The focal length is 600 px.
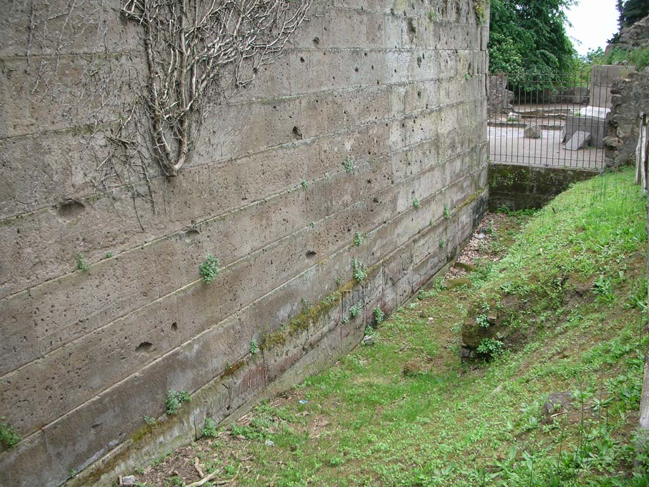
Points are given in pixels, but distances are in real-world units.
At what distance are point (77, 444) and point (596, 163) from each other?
466 inches

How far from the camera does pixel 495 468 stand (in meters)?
3.69

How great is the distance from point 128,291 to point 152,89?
1478 mm

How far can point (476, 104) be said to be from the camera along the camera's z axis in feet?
35.9

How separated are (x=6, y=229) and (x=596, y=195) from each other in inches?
347

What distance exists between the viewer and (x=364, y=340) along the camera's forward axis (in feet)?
24.5

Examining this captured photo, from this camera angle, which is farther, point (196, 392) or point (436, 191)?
point (436, 191)

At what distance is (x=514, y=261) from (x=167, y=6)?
5218 millimetres

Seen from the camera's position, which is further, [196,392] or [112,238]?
[196,392]

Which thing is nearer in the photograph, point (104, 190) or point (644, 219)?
point (104, 190)

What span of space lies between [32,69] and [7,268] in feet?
3.94

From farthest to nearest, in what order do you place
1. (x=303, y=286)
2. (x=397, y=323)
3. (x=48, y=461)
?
(x=397, y=323) → (x=303, y=286) → (x=48, y=461)

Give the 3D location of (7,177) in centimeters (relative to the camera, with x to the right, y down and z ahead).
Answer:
(-186, -39, 353)

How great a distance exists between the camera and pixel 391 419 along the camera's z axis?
5480 millimetres

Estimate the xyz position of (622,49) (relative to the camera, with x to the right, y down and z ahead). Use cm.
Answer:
(1225, -800, 2475)

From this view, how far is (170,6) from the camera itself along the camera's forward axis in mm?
4449

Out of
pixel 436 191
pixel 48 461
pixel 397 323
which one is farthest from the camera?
pixel 436 191

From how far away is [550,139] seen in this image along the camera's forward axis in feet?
54.2

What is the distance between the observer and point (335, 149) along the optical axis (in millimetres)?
6680

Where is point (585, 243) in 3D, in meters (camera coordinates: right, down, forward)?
(3.03, 0.00, 6.96)

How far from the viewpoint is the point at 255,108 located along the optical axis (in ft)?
17.8

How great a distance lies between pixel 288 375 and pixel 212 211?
2.03 m

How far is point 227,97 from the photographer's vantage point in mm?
5086
